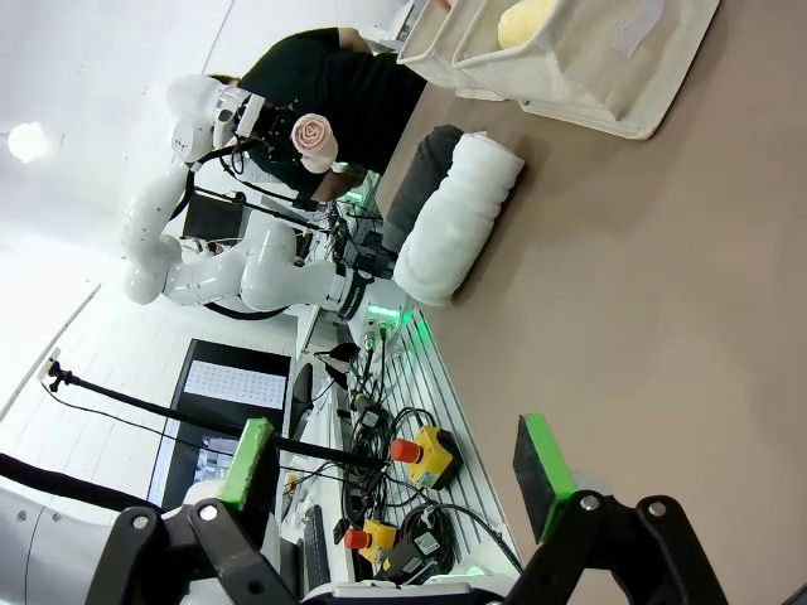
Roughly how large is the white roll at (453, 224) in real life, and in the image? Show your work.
Actual size: about 20.6 cm
Edge pixels: (414, 297), (498, 144)
Size in the image = sqrt((498 - 414)^2 + (297 - 144)^2) = 175 px
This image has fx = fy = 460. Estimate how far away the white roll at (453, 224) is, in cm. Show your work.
Depth = focal length * actual size / size in the image = 460 * 20.6 / 175 = 54.1 cm
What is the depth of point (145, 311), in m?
3.732
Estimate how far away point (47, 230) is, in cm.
383.0
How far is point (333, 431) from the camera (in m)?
1.351
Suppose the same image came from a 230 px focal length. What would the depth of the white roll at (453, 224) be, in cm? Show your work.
Depth = focal length * actual size / size in the image = 230 * 20.6 / 175 = 27.1 cm
